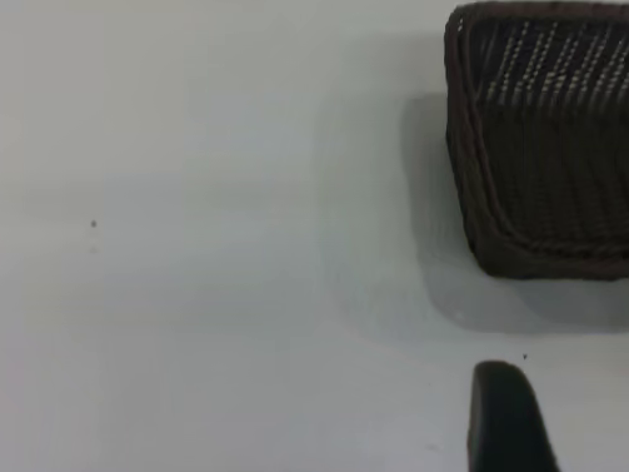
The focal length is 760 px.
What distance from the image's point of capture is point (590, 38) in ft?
1.733

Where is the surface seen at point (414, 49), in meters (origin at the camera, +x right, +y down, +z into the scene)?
(0.081, -0.151, 0.619)

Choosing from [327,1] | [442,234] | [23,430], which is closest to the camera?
[23,430]

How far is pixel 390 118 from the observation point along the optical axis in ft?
1.912

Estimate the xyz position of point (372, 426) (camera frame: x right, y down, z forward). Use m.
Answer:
(0.035, 0.116, 0.463)

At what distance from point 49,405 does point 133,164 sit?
0.173 metres

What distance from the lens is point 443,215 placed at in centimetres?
54.4

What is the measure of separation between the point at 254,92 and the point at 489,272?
222 mm

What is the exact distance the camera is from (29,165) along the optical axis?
0.531 m

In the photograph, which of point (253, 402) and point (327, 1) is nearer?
point (253, 402)

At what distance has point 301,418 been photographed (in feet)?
1.515

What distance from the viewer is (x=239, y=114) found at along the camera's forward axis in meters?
0.570

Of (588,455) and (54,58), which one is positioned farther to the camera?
(54,58)

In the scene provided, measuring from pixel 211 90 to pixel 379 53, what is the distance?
0.139m

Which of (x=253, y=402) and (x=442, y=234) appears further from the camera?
(x=442, y=234)

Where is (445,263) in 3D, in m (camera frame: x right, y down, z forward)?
(0.091, 0.019, 0.524)

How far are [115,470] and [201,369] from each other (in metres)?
0.073

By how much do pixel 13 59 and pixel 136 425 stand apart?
0.954ft

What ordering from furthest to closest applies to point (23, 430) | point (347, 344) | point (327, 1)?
point (327, 1) > point (347, 344) > point (23, 430)

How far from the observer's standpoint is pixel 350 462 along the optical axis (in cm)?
45.1

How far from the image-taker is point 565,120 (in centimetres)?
57.7

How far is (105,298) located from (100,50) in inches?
8.02

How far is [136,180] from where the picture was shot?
0.534 m
